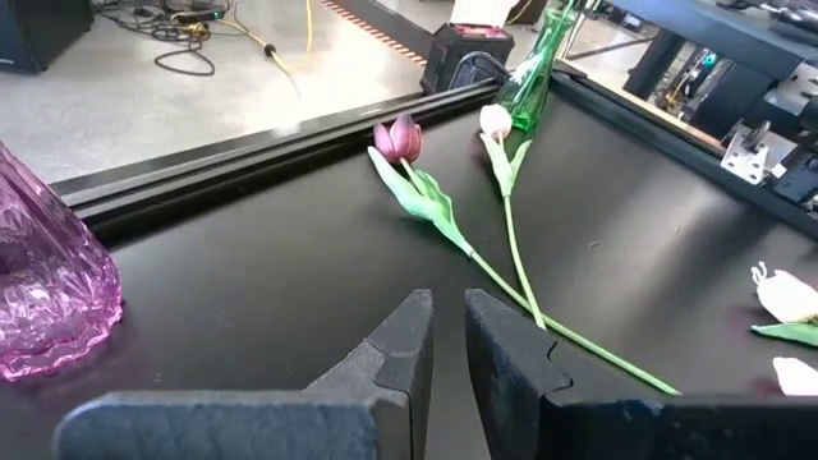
Tap the purple vase on its side nearest the leaf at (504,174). Does it scoot left or right as the camera sees it? -> left
Should an alarm that triggers when the purple vase is left of the gripper in the camera view stay silent? -> no
